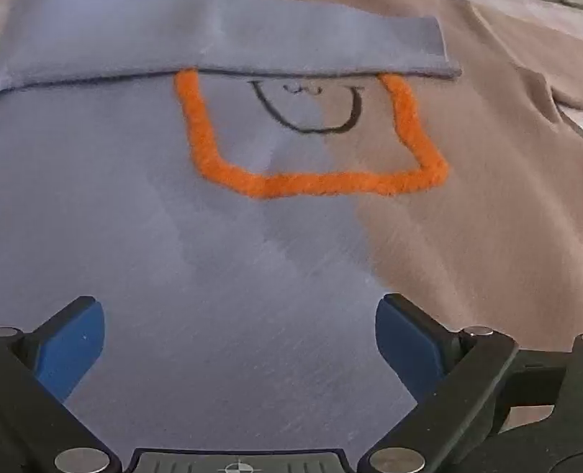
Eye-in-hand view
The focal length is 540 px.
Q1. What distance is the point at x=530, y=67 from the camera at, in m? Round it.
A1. 0.40

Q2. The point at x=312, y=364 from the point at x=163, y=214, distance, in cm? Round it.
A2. 9

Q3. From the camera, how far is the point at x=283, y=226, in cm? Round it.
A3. 23

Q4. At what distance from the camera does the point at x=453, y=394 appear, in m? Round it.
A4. 0.08

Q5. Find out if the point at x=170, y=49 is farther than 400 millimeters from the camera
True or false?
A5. false

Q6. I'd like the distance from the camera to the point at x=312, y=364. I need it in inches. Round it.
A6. 8

